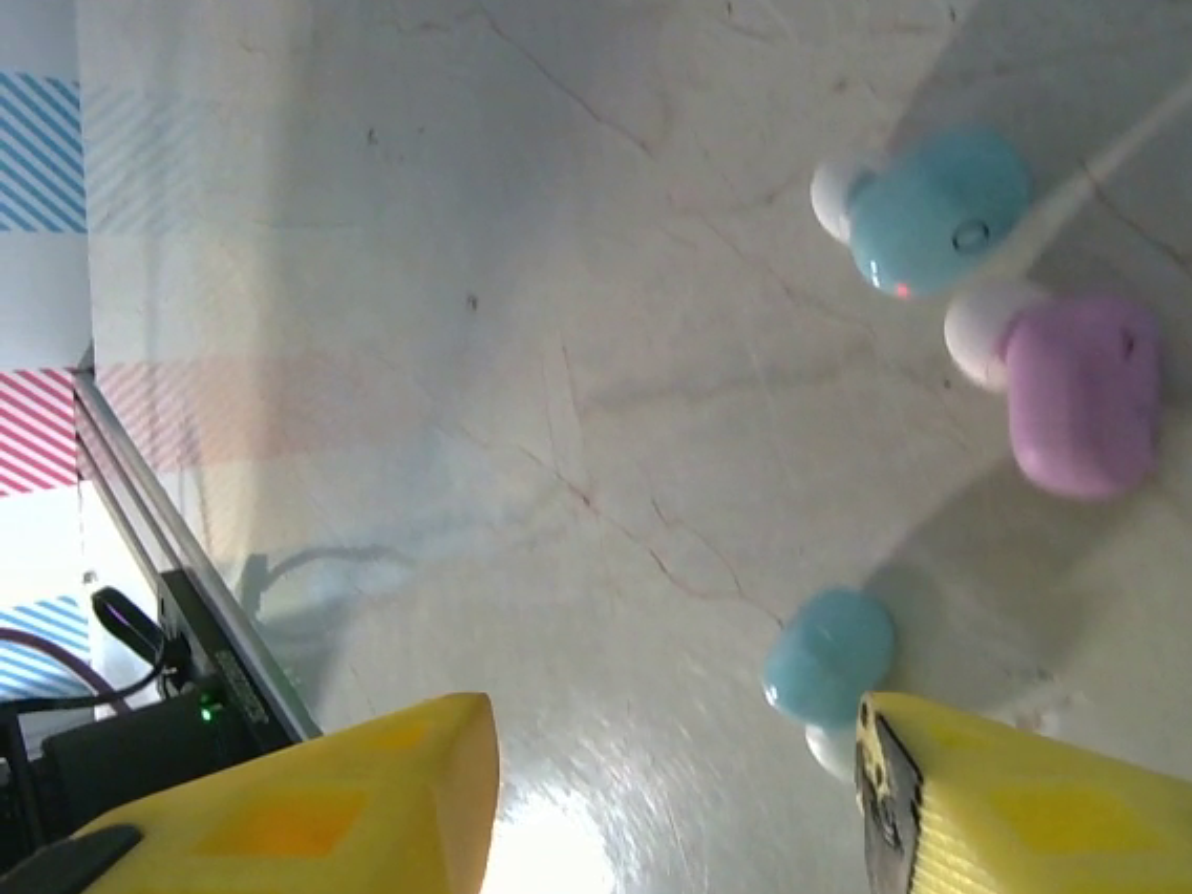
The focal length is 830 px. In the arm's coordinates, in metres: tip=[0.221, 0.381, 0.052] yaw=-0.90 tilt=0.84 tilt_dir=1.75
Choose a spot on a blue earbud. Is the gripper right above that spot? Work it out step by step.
Blue earbud: pixel (829, 657)
Spot straight below the gripper: (815, 665)
Error right in the picture ≈ 0.001 m
Error up in the picture ≈ 0.000 m
Picture right, in the arm's axes = (cos(yaw), sin(yaw)) = (cos(-0.90), sin(-0.90)) = (0.622, -0.783)
Picture up, in the arm's axes = (-sin(yaw), cos(yaw)) = (0.783, 0.622)
Move = error right × picture right + error up × picture up = 0.001 × (0.622, -0.783) + 0.000 × (0.783, 0.622) = (0.001, -0.001) m
New position = tip + move = (0.221, 0.381) + (0.001, -0.001) = (0.222, 0.380) m
Length of the move = √(0.001² + (-0.001)²) = 0.001 m
Lined up (within 0.02 m)? 0.001 < 0.02, so yes
